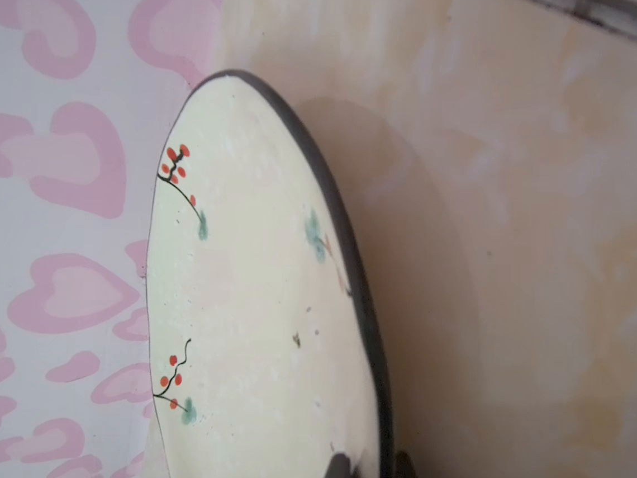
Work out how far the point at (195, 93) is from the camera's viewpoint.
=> Maybe 6.3 inches.
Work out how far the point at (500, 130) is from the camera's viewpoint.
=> Maybe 2.9 inches.
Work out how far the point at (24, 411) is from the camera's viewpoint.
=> Maybe 13.4 inches.
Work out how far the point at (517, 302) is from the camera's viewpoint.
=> Maybe 2.7 inches.
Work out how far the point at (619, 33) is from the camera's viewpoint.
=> Maybe 2.3 inches.
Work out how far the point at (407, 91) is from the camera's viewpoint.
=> Maybe 3.6 inches.
